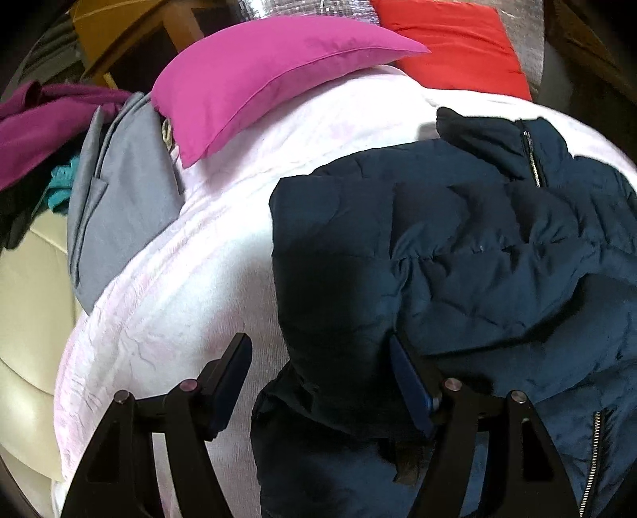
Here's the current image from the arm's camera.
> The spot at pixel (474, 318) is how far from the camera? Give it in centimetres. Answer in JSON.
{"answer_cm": 12.4}
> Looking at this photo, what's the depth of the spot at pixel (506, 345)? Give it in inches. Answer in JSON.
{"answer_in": 4.4}
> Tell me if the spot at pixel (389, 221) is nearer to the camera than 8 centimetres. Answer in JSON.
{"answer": false}
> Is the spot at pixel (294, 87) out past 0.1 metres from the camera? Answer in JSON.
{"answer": true}
